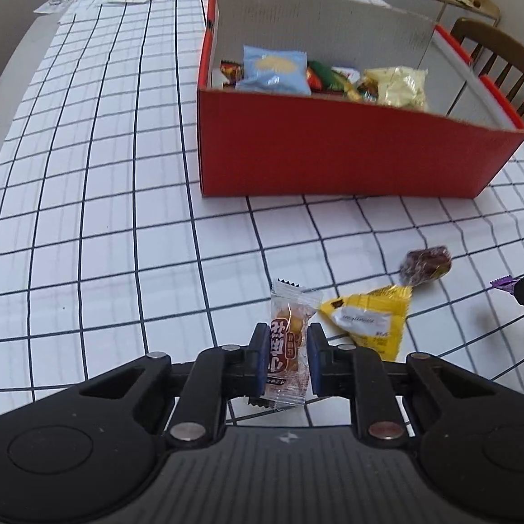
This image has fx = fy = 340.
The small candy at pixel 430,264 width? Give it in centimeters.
2.5

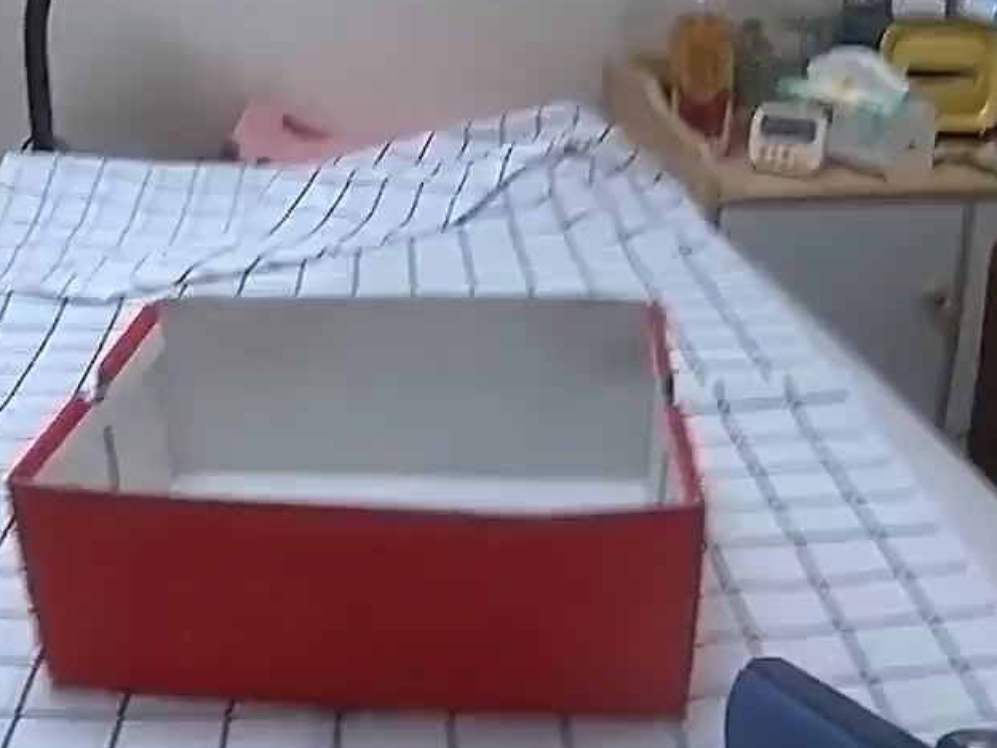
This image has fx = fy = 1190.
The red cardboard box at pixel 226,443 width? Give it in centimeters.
27.7

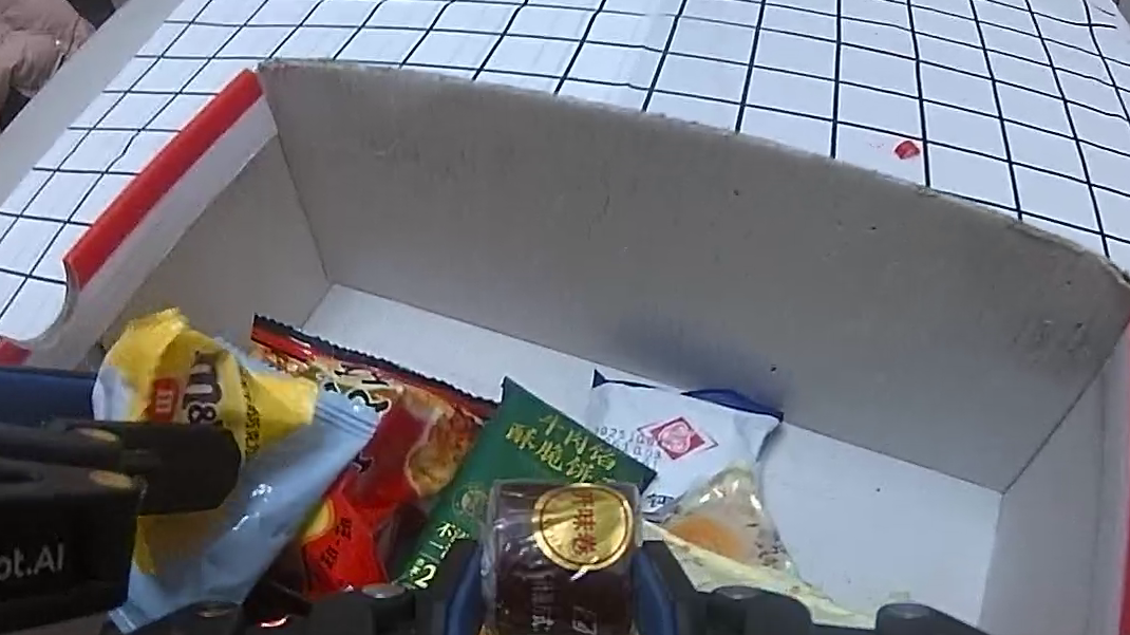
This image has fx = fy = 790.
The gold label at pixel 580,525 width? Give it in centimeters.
1.8

